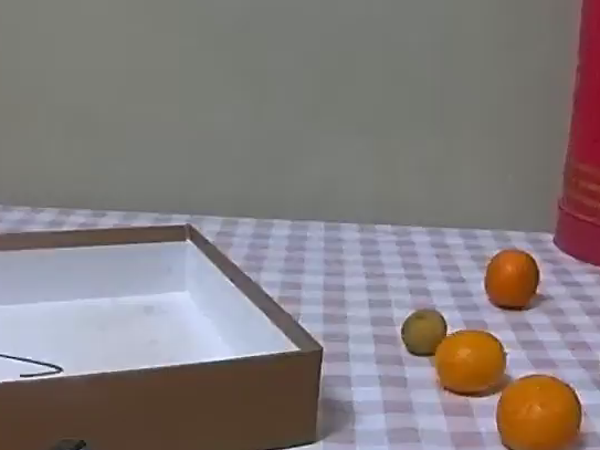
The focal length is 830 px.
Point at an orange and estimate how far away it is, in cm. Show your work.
Position in the image: (536, 410)
Edges: (496, 417), (581, 417)
Apparent span = 581 - 496 = 85 px
Real span: about 3.8 cm
Distance = focal length * real span / apparent span = 830 * 3.8 / 85 = 37.1 cm
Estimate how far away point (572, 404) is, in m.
0.354
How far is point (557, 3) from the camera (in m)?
0.724
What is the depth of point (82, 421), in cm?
30.1
